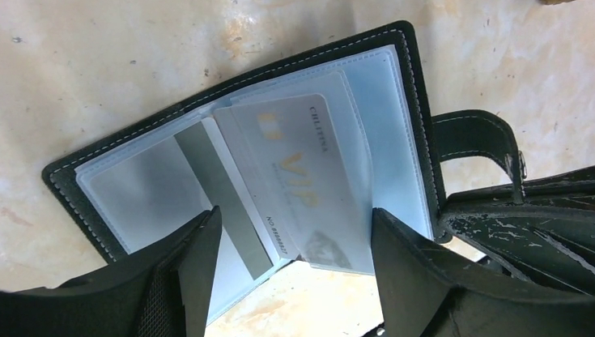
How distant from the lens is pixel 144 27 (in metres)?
0.132

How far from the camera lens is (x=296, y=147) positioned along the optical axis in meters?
0.135

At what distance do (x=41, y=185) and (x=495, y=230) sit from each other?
0.593 ft

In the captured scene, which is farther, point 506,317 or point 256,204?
point 256,204

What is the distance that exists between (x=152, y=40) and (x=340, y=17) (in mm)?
86

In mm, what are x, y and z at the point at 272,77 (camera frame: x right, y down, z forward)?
(-10, -38, 145)

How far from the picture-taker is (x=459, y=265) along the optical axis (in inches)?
3.41

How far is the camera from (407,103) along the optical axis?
0.137m

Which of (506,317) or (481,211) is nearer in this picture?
(506,317)

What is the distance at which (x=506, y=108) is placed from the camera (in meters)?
0.242

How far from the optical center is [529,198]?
0.134 m

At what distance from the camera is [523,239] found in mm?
139

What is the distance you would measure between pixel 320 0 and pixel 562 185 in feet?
0.410

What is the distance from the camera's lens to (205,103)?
0.148m

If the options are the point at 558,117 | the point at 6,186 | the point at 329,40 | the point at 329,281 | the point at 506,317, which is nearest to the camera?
the point at 506,317

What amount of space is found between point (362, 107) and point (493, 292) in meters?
0.088

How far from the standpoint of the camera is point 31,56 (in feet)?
0.392

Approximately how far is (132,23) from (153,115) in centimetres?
3.5

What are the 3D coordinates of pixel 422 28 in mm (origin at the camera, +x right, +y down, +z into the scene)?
(68, -76, 191)

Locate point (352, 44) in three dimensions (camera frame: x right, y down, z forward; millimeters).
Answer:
(21, -47, 133)

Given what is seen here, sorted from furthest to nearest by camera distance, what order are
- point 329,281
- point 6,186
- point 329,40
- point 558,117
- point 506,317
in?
point 558,117 > point 329,281 > point 329,40 > point 6,186 > point 506,317

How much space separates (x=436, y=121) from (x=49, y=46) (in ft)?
0.488

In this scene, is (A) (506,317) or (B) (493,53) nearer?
(A) (506,317)
